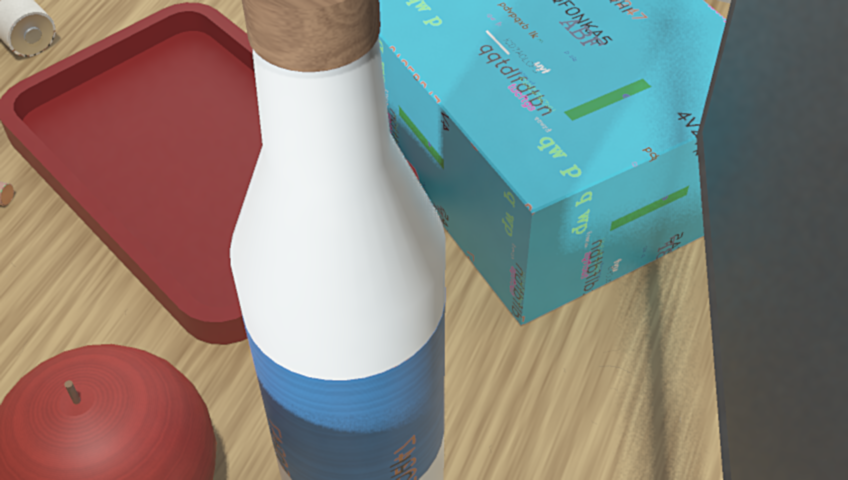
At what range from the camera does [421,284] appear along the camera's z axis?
28.9 centimetres

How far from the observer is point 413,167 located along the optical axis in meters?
0.490

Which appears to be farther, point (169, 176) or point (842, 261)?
point (169, 176)

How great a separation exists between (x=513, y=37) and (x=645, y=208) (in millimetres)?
92

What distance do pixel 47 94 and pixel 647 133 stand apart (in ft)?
0.978

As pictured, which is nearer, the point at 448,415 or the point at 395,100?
the point at 448,415

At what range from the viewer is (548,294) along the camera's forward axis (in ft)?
1.463

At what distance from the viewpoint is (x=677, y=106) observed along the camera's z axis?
0.433 meters

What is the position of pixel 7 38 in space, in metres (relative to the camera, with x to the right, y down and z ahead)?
(-0.211, -0.102, 0.550)

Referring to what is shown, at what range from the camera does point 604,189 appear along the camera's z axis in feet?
1.353

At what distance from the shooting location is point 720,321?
29.5cm

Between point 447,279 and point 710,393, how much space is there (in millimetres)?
119

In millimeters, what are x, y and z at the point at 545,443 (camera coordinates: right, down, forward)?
(47, 78, 417)

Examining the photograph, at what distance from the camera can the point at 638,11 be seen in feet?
1.546

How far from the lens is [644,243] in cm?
45.9

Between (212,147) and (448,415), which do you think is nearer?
(448,415)

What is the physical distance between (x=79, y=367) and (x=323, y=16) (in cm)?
18.6
